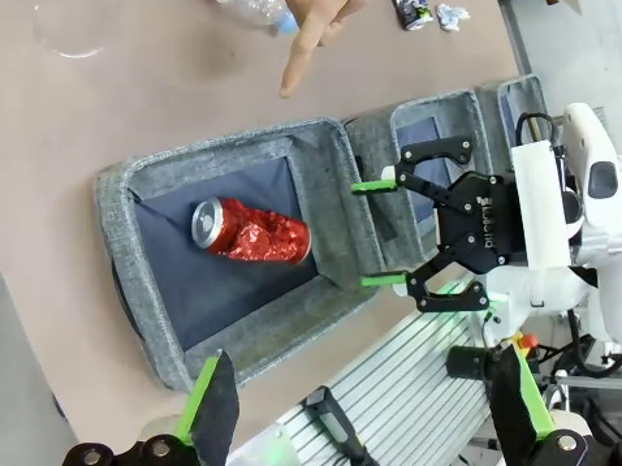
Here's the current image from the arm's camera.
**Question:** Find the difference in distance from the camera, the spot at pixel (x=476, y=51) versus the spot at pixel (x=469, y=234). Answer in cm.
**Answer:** roughly 60.2 centimeters

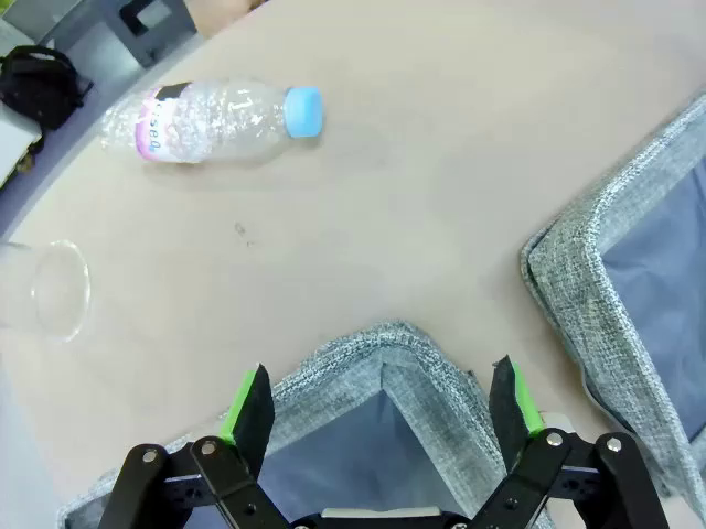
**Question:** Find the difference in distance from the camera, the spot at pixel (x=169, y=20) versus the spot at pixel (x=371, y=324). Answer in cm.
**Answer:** roughly 104.9 centimeters

